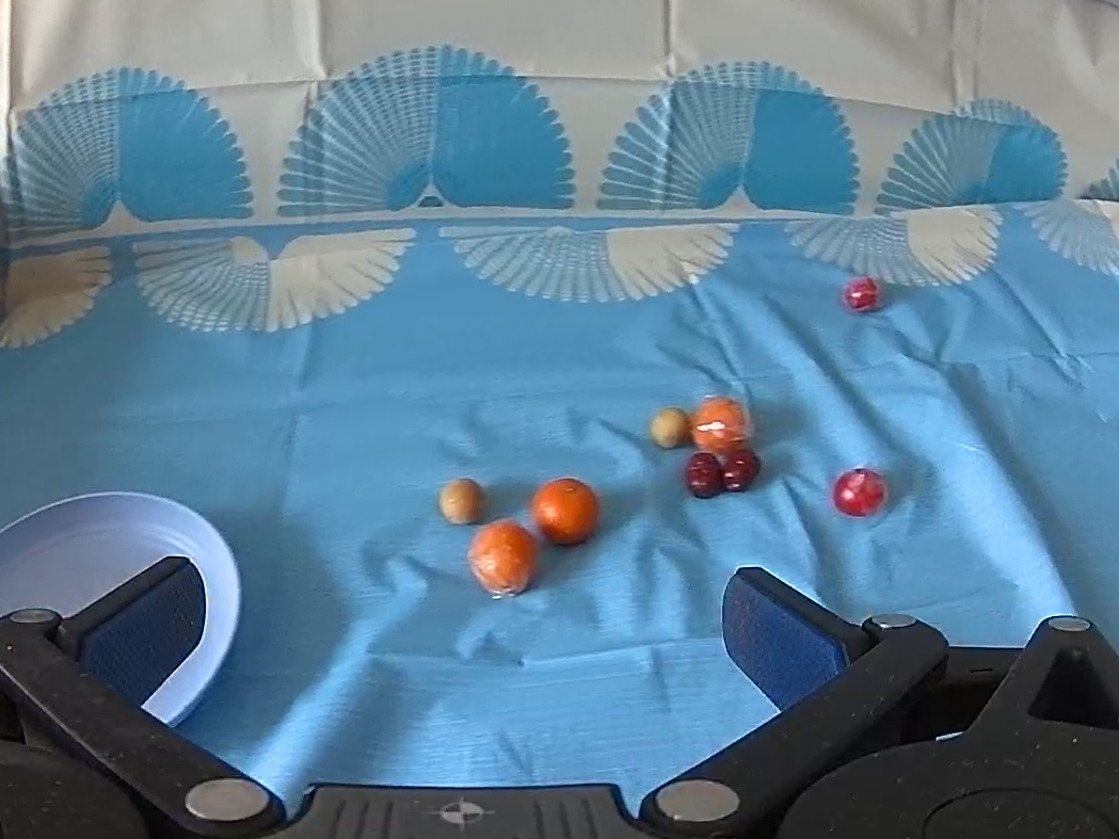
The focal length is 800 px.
Prompt: Before the grasp: does the orange near 563,512 fit within a 7.5 centimeters grip aperture? Write 1 for yes and 0 for no.
Response: 1

Prompt: Estimate the camera's range to the red fruit near 705,483. Tell me briefly.
Response: That's 46.2 centimeters.

Prompt: Need depth of the orange near 563,512 from the camera. Tell me briefly.
Response: Depth: 43.8 centimeters.

